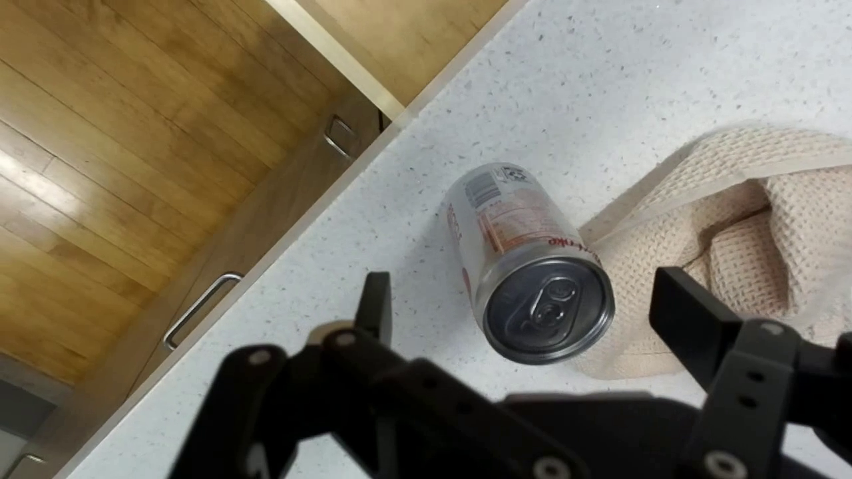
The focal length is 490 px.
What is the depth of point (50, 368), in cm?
131.2
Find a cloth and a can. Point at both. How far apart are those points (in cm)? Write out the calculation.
Cloth: at (741, 220), depth: about 27.8 cm
Can: at (536, 281), depth: about 18.2 cm
Offset in the image plane: about 14.0 cm
Depth offset = 27.8 - 18.2 = 9.6 cm
Straight-line distance = sqrt(offset in the image plane^2 + depth offset^2) = sqrt(14.0^2 + 9.6^2) = 17.0 cm
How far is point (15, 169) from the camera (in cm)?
106.4
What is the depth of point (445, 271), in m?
0.287
